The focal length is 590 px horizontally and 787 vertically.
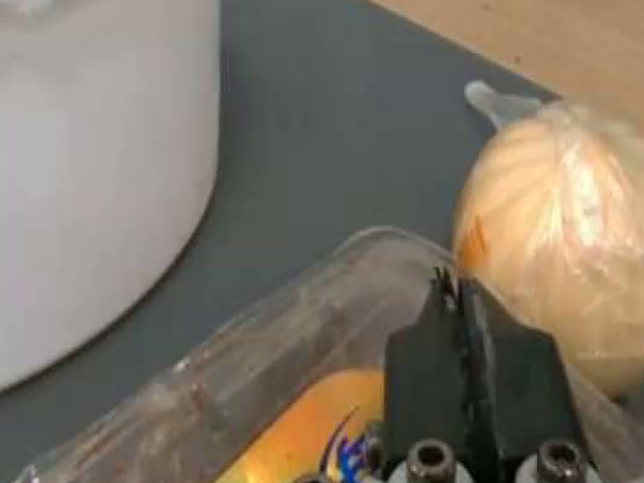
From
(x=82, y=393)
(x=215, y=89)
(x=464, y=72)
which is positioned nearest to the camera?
(x=82, y=393)

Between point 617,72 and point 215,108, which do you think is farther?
point 617,72

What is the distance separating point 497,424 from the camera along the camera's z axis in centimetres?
9.7

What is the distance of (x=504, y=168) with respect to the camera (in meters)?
0.17

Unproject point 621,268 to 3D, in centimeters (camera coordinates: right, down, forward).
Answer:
(8.0, 0.5, 14.8)

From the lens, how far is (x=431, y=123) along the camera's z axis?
284mm

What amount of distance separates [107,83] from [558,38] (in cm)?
26.8

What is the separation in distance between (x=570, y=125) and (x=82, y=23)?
131mm

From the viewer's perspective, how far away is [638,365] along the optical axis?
0.514 ft

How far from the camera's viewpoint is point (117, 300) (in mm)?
207

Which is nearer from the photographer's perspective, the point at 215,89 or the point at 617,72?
the point at 215,89

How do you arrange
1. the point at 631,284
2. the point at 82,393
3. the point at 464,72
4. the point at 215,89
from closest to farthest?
the point at 631,284, the point at 82,393, the point at 215,89, the point at 464,72

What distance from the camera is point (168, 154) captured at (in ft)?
0.68

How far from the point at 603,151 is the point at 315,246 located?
111 mm

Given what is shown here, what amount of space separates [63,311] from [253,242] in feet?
0.23

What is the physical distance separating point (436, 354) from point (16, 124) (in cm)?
11.2

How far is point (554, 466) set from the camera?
0.280ft

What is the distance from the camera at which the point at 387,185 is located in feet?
0.83

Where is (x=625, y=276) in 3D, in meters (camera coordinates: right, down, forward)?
(0.081, 0.006, 0.148)

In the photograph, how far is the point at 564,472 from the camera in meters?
0.09

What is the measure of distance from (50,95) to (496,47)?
25.0cm

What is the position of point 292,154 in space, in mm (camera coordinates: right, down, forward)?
(-12, -29, 273)

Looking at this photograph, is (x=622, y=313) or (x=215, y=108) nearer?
(x=622, y=313)
